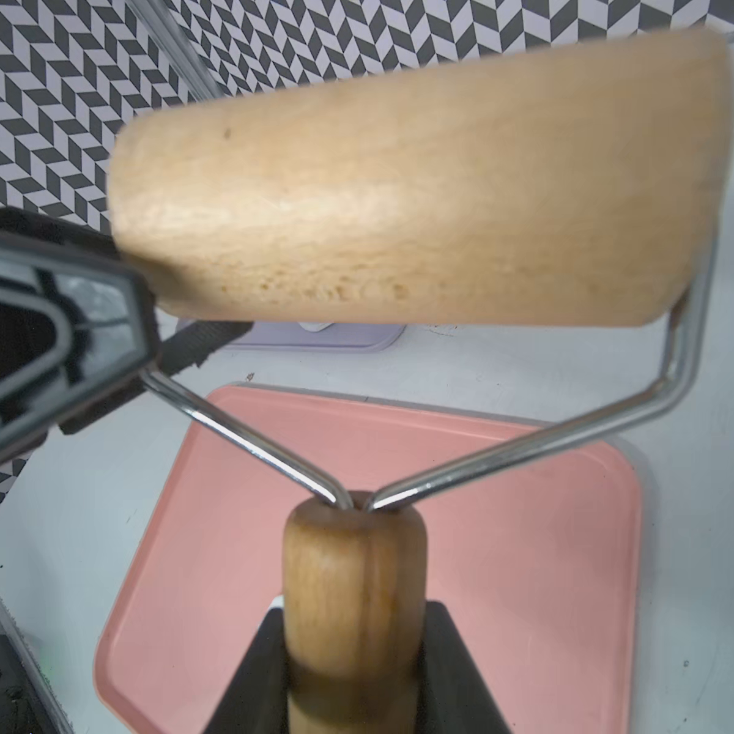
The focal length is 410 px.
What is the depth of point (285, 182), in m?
0.063
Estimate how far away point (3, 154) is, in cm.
52.7
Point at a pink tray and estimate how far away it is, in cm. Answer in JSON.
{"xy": [534, 536], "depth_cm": 24.7}
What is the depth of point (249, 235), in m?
0.067
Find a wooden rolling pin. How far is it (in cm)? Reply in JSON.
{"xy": [509, 189], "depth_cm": 5.4}
